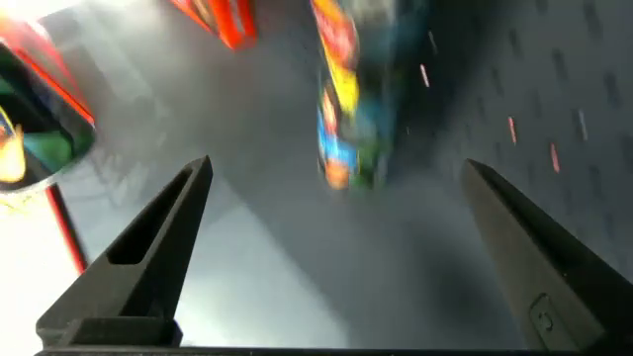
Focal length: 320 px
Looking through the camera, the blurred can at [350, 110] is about 215 millimetres away.
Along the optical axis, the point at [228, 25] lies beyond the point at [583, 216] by 179 millimetres.
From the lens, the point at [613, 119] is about 169 millimetres away.
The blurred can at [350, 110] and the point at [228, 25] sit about 264 millimetres from each other.
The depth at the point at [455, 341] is 250 millimetres.
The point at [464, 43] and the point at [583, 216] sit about 142 millimetres from each other.
